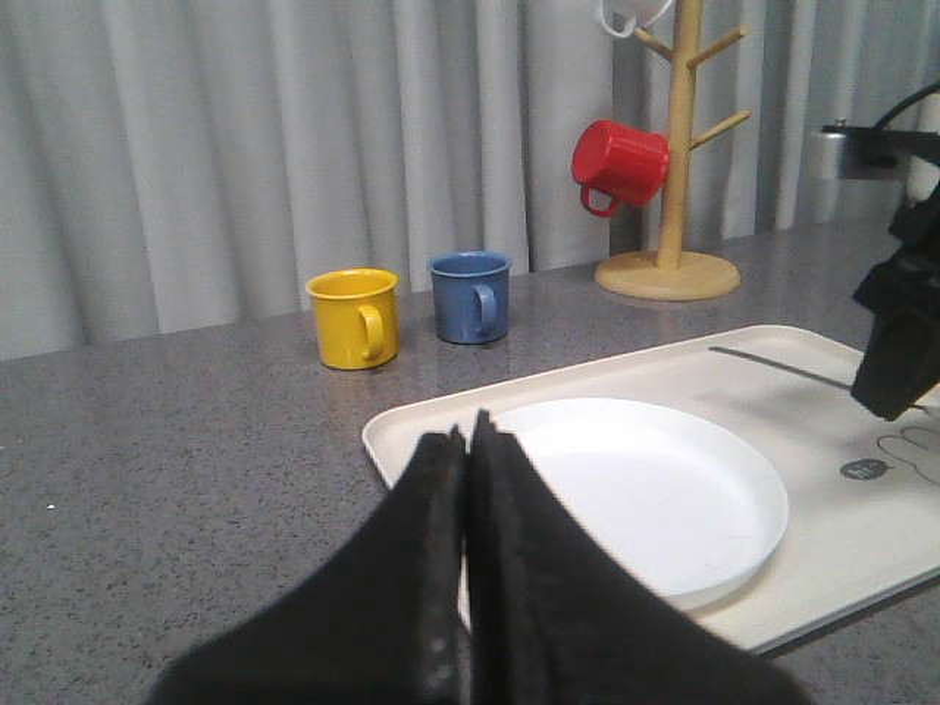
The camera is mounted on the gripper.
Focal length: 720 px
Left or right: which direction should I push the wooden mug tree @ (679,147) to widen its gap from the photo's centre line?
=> right
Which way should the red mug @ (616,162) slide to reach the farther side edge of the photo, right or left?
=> left
